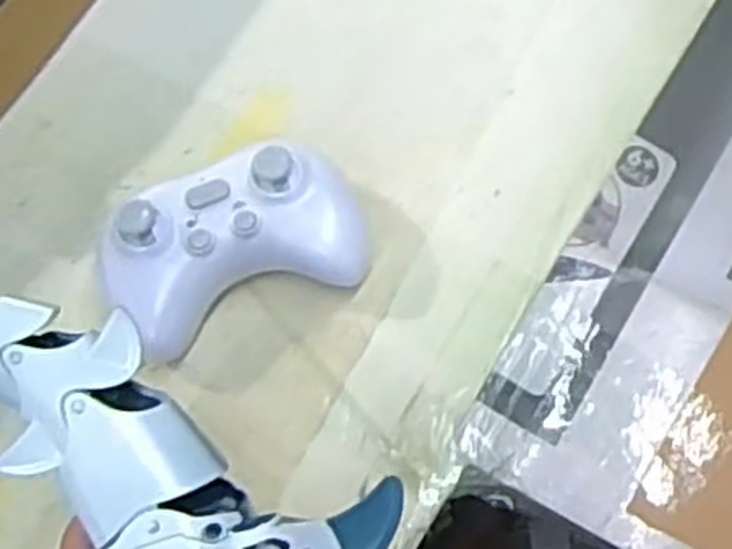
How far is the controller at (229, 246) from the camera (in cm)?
44.4
